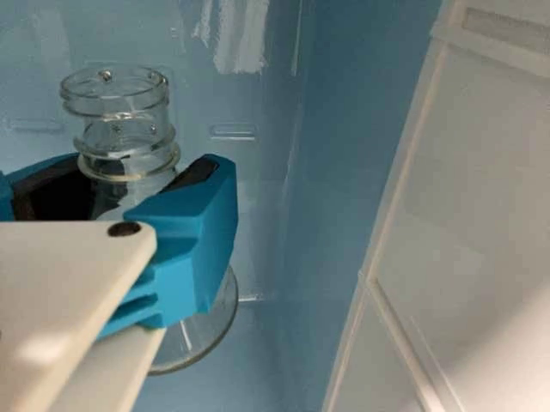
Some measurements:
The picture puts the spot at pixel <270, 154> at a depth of 23.7 cm.
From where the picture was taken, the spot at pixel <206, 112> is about 21.9 cm away.
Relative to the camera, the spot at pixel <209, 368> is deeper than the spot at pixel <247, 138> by 3.6 cm.
